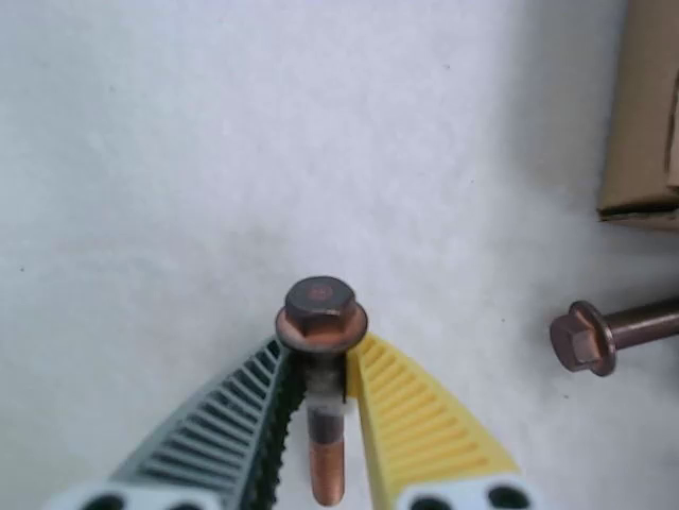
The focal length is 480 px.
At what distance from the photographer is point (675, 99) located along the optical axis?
0.378 feet

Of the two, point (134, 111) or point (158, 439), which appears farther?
point (134, 111)

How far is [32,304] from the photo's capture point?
0.17 m

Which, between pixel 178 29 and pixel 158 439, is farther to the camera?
pixel 178 29

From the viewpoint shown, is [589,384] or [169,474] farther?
[589,384]

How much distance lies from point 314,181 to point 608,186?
0.09 m

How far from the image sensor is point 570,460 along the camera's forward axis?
0.14m

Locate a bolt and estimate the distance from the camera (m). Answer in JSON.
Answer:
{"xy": [321, 316], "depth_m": 0.105}

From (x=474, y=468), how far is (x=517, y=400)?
75 millimetres

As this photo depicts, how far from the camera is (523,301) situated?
0.489ft

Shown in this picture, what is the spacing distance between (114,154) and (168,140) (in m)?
0.02

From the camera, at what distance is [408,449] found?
0.09 meters

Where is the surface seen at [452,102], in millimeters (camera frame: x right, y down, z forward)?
(36, -49, 154)

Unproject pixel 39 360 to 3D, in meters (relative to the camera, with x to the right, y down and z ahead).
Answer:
(-0.105, 0.037, 0.169)

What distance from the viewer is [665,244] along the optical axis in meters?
0.14

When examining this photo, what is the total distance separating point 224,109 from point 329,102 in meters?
0.04

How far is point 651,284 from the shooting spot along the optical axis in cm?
14.5

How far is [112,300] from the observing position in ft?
0.55
